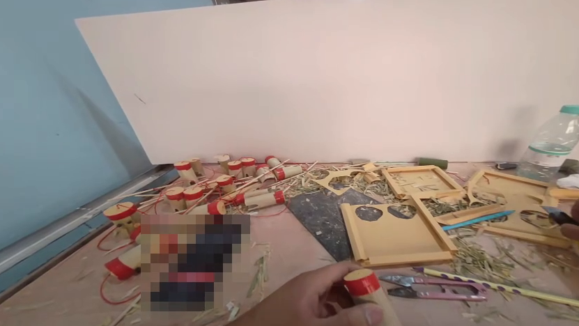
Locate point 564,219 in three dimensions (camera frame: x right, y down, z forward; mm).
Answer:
(403, 113, 271)

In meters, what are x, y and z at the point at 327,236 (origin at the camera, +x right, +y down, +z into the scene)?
(0.065, 0.158, 0.363)

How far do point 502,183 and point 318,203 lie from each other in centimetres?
40.4

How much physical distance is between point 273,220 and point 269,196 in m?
0.063

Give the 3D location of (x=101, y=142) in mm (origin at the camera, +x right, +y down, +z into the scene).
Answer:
(-599, -95, 793)

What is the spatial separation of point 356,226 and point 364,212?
47mm

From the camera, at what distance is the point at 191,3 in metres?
1.244

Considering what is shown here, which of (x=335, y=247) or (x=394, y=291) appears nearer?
(x=394, y=291)

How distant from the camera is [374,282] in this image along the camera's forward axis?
211mm

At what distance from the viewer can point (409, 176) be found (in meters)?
0.487

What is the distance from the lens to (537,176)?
420 millimetres

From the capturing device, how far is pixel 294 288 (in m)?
0.216

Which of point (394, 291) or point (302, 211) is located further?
point (302, 211)

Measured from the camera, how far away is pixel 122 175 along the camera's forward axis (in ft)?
2.866

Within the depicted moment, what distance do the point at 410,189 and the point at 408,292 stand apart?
24.4 cm

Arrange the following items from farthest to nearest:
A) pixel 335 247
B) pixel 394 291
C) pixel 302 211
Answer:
1. pixel 302 211
2. pixel 335 247
3. pixel 394 291

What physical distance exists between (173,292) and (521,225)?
0.529 m

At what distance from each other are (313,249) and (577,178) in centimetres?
57.9

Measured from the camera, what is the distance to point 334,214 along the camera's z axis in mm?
405

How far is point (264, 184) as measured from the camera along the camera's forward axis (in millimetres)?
532

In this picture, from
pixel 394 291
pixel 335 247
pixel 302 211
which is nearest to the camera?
pixel 394 291

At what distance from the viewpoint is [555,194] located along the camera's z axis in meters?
0.355
